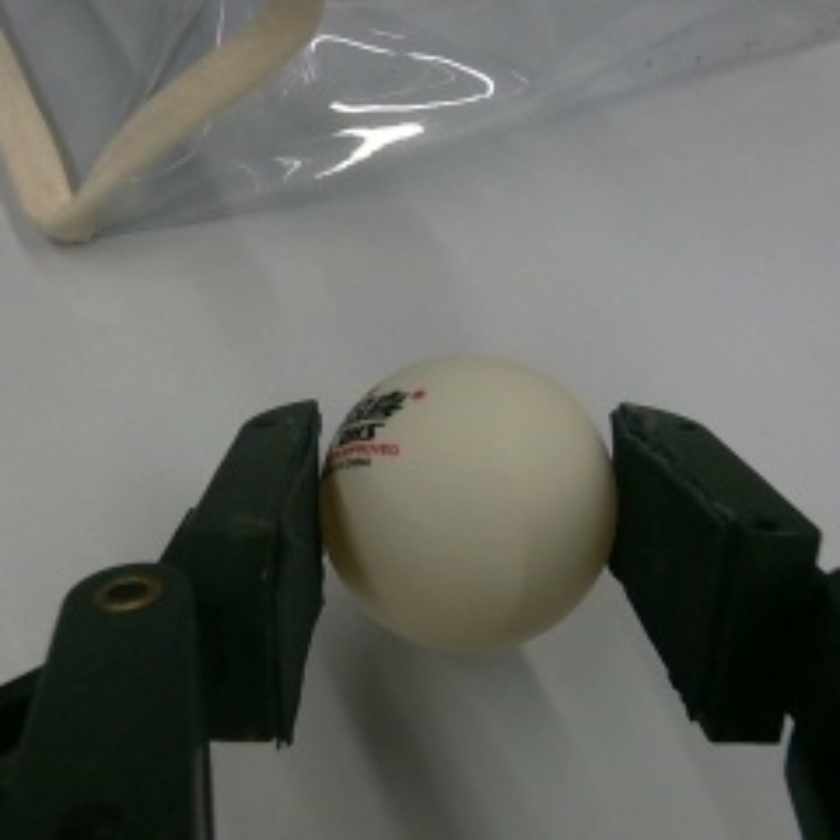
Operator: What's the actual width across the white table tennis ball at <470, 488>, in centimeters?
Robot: Measured across, the white table tennis ball at <470, 488> comes to 3.4 cm.
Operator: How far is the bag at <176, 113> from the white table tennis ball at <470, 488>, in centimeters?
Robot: As the crow flies, the bag at <176, 113> to the white table tennis ball at <470, 488> is 9.6 cm.
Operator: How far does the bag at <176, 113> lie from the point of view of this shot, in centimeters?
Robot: From the viewpoint of this photo, the bag at <176, 113> is 13.6 cm away.
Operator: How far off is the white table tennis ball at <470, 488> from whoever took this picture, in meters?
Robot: The camera is separated from the white table tennis ball at <470, 488> by 0.081 m.
